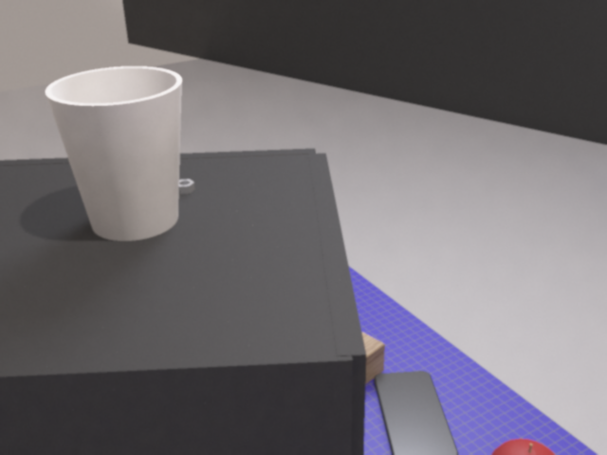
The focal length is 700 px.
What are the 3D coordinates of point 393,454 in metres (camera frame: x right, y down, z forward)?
(0.094, 0.239, 0.737)

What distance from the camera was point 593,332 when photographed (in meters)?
2.208

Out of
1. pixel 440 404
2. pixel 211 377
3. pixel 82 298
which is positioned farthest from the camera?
pixel 440 404

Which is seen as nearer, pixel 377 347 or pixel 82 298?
pixel 82 298

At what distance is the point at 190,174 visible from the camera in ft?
1.896

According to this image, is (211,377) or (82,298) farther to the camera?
(82,298)

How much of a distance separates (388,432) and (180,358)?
45.5 centimetres

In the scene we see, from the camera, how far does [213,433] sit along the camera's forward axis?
1.252ft

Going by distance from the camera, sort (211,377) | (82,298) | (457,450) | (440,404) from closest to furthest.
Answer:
(211,377), (82,298), (457,450), (440,404)

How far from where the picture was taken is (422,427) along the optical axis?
2.526 ft

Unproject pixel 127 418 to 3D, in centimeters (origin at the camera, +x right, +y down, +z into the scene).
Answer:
(-9.4, 10.2, 37.4)

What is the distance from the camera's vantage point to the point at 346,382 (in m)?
0.369

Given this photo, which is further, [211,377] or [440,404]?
[440,404]

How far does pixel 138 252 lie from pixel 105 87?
124 millimetres

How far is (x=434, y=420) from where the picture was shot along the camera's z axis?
0.778m

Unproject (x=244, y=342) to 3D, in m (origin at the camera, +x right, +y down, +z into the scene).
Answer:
(-0.032, 0.062, 0.377)

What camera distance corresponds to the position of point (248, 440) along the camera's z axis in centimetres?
38.5

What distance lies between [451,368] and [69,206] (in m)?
0.531

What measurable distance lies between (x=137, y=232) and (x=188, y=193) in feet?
0.254

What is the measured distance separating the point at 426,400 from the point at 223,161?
0.390 metres

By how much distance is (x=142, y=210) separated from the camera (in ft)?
1.542

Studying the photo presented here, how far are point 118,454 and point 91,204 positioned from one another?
0.557 feet

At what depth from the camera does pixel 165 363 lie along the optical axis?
36.3cm
